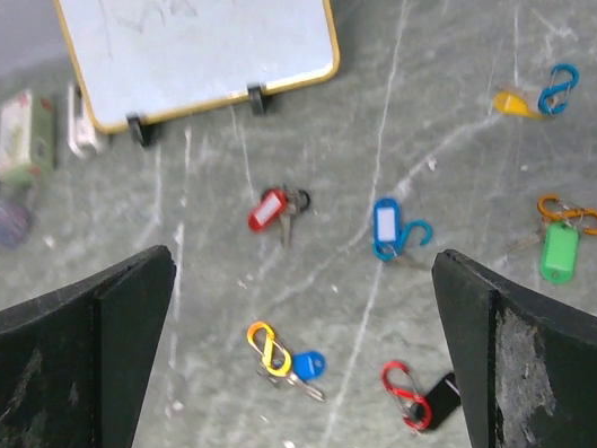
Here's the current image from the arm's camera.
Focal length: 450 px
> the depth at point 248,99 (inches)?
19.2 inches
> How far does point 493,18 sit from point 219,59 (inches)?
10.9 inches
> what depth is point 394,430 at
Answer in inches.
13.4 inches
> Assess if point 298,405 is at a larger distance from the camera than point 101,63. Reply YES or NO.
NO
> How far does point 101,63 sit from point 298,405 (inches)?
16.3 inches
